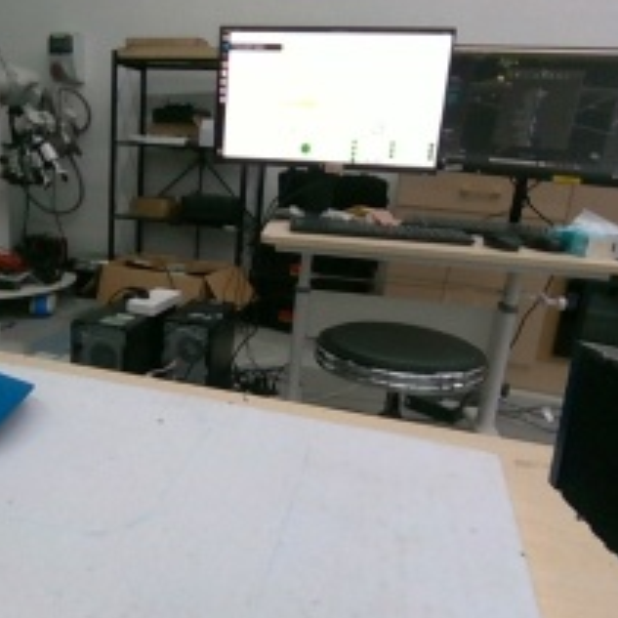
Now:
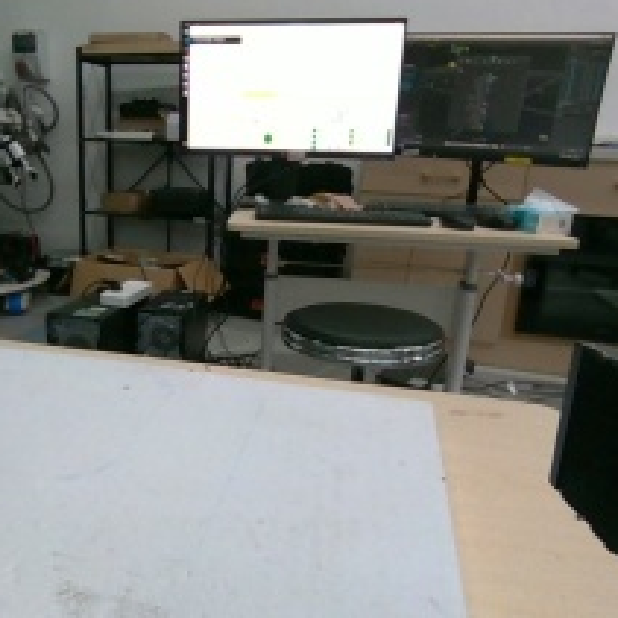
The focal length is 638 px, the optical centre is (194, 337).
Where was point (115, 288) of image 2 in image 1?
[143, 296]
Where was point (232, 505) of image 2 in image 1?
[283, 577]
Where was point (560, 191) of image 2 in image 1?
[612, 214]
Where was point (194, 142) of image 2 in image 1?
[229, 149]
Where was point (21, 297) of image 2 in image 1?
[47, 299]
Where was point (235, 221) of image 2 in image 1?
[269, 232]
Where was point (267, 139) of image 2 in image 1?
[305, 149]
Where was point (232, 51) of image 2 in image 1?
[272, 58]
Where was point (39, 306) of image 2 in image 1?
[65, 308]
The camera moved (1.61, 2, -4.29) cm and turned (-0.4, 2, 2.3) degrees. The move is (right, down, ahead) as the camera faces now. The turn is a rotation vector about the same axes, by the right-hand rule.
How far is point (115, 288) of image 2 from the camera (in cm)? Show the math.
Match in image 1: (143, 296)
Lens distortion: small
With the camera's turn undone = (143, 296) rotated by (0.4, -2, -2.3) degrees = (119, 294)
Shift in y = 294 − 288 = 6 px, too small to triangulate
Depth by eye ≈ 195.2 cm
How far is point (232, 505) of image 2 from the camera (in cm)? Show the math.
Match in image 1: (283, 577)
Lens distortion: small
With the camera's turn undone = (283, 577) rotated by (0.4, -2, -2.3) degrees = (270, 568)
Shift in y = 568 − 505 = 63 px
Pixels from centre = 568 − 337 = 231 px
Depth = (focal length × move down − pixels from centre × move ahead) / shift = (638 × 2 − 231 × (-4.29)) / 63 = (1276 − (-990.99)) / 63 = 2266.99 / 63 = 36.0 cm
